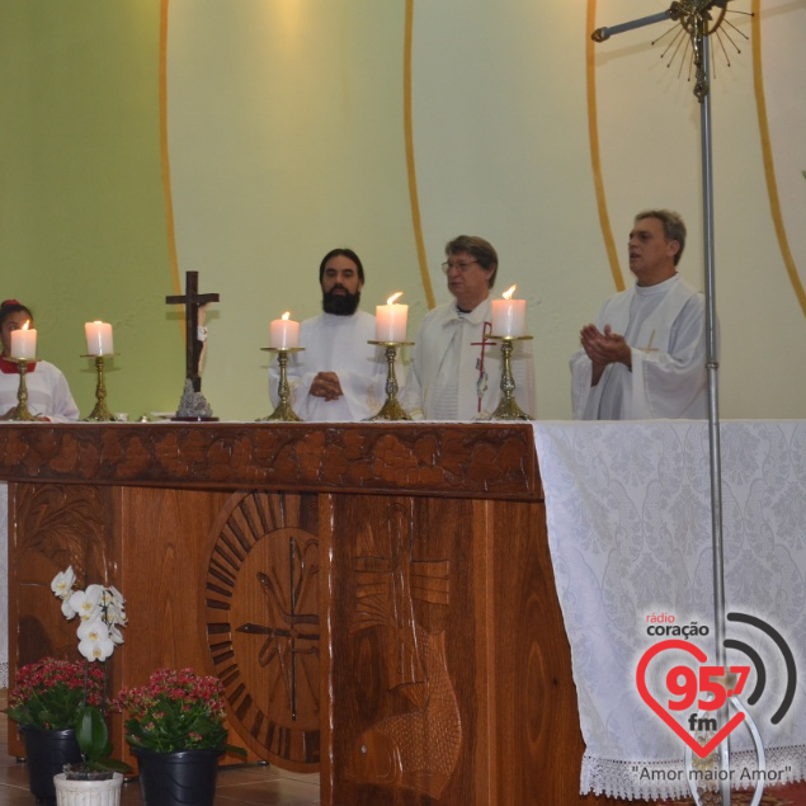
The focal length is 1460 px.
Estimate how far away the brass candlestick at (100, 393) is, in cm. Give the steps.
Endpoints: (100, 356), (100, 422)
Real size ≈ 23.2 cm
Size in pixels = 422 - 356 = 66 px
Distance = focal length * real size / size in pixels = 1460 * 23.2 / 66 = 513.2 cm
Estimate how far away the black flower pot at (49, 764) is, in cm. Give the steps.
Endpoints: (43, 728), (55, 805)
Real size ≈ 23.2 cm
Size in pixels = sqrt((55 - 43)^2 + (805 - 728)^2) = 78 px
Distance = focal length * real size / size in pixels = 1460 * 23.2 / 78 = 434.3 cm
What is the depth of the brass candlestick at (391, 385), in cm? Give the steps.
Endpoints: (391, 342), (388, 421)
Real size ≈ 23.4 cm
Size in pixels = sqrt((391 - 388)^2 + (421 - 342)^2) = 79 px
Distance = focal length * real size / size in pixels = 1460 * 23.4 / 79 = 432.5 cm
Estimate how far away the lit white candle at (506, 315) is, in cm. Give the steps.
Endpoints: (510, 286), (509, 338)
Real size ≈ 14.1 cm
Size in pixels = sqrt((510 - 509)^2 + (338 - 286)^2) = 52 px
Distance = focal length * real size / size in pixels = 1460 * 14.1 / 52 = 395.9 cm
